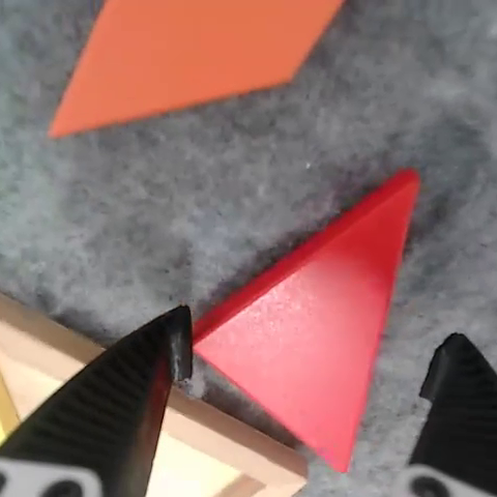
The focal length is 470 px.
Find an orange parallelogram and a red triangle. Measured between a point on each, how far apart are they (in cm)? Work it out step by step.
Orange parallelogram: pixel (198, 47), depth ≈ 8.7 cm
Red triangle: pixel (322, 325), depth ≈ 12.1 cm
Gap in the image plane ≈ 6.5 cm
Depth gap = 12.1 - 8.7 = 3.4 cm
Total distance = sqrt(gap in the image plane^2 + depth gap^2) = sqrt(6.5^2 + 3.4^2) = 7.3 cm
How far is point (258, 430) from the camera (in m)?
0.150
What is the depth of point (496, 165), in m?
0.109
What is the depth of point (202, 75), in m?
0.090
